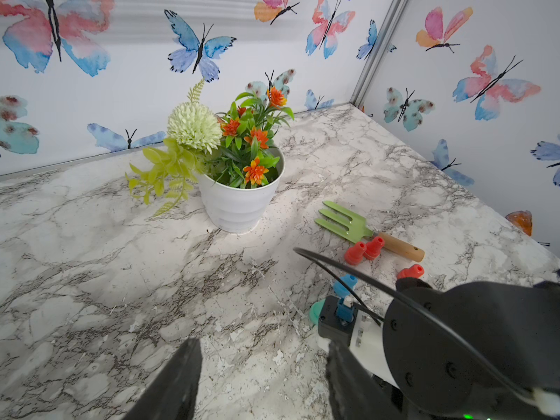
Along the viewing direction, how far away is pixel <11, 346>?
228 millimetres
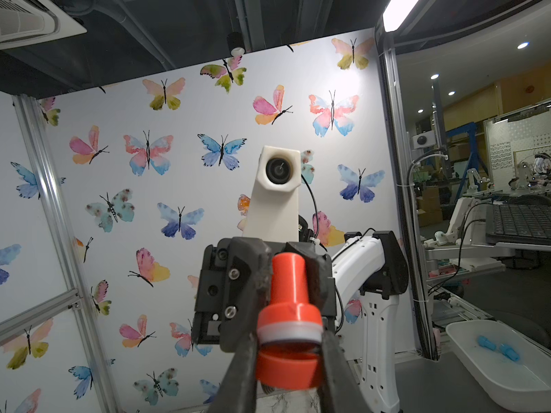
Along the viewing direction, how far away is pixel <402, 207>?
673 millimetres
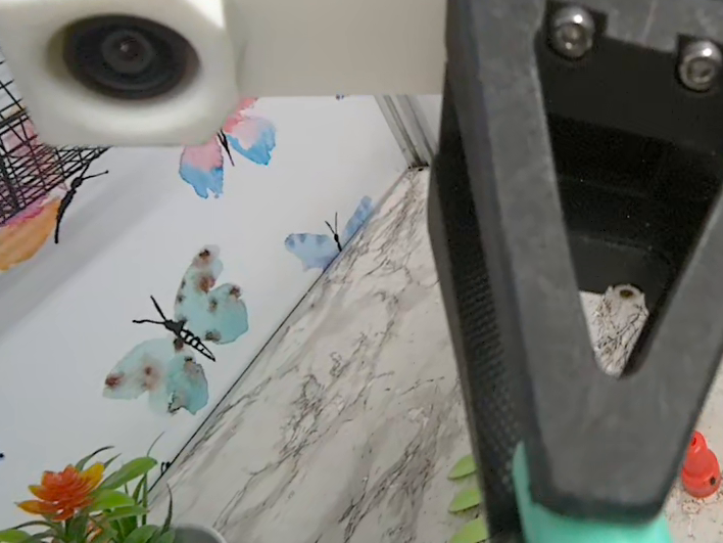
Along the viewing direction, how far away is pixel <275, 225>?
829 millimetres
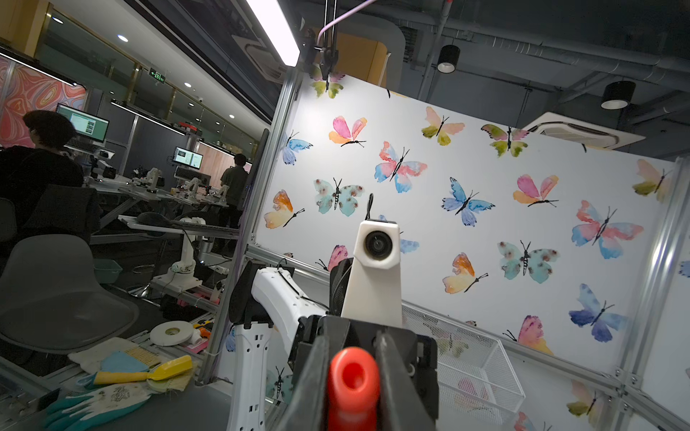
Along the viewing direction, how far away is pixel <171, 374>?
645 millimetres
